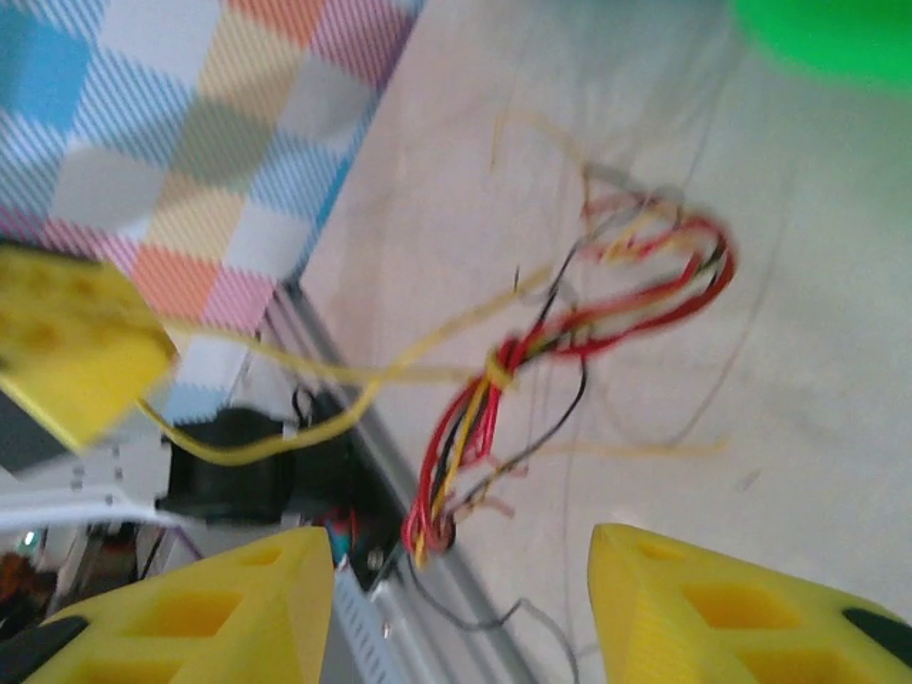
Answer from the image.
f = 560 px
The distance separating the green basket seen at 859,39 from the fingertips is 7.3 in.
